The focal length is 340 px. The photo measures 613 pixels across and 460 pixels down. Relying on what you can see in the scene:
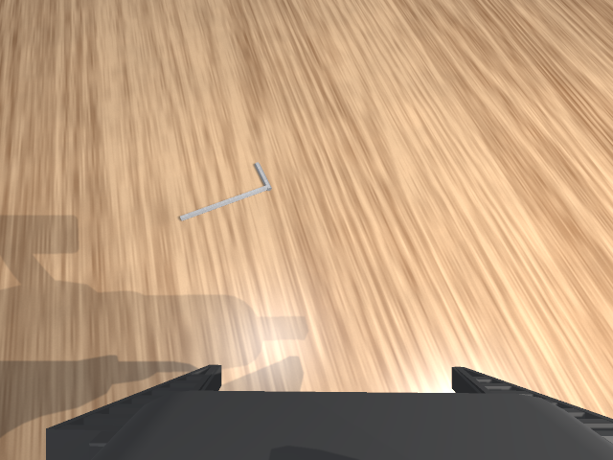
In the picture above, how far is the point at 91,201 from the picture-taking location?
0.910ft

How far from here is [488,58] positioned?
381 mm

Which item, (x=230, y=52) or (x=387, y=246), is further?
(x=230, y=52)

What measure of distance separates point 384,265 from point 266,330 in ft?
0.330

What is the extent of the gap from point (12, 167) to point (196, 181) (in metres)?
0.154

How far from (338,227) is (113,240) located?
0.175 metres

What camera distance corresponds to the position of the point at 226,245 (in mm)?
266

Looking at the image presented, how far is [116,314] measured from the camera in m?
0.239

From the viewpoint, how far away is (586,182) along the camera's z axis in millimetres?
311

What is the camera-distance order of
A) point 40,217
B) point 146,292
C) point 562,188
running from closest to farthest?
1. point 146,292
2. point 40,217
3. point 562,188

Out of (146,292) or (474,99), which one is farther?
(474,99)

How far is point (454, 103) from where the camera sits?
13.68 inches

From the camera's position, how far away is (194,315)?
24.1cm

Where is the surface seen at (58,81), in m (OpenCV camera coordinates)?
(-0.240, -0.144, 0.334)

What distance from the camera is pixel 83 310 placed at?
0.239m

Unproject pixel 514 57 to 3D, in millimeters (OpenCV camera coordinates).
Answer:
(232, -192, 384)

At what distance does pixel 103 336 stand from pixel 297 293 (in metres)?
0.134

